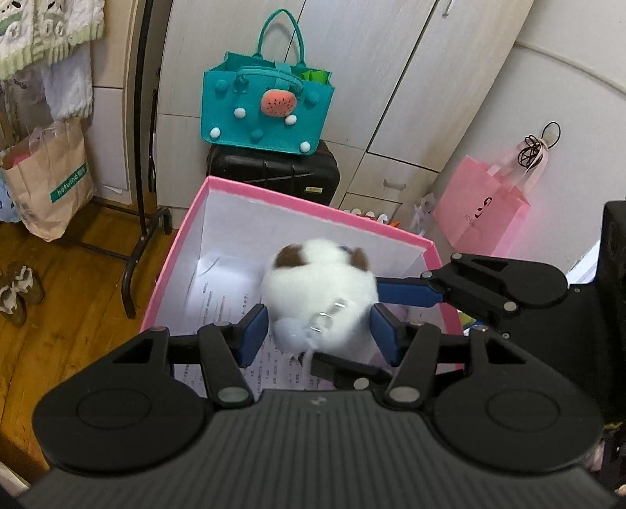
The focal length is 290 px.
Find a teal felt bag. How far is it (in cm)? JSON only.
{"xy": [257, 103], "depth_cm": 61.1}
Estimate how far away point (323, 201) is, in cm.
83.0
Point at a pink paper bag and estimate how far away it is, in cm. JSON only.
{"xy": [481, 211], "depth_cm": 77.9}
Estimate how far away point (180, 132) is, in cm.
80.8
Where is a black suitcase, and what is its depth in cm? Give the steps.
Location: (307, 177)
Edges: (213, 144), (339, 177)
Size in pixels = √((339 - 213)² + (177 - 144)²) = 130 px
Real size ≈ 35.1 cm
Distance from the camera = focal length · real size / size in pixels = 290 · 35.1 / 130 = 78.3 cm
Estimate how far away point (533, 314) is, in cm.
11.8
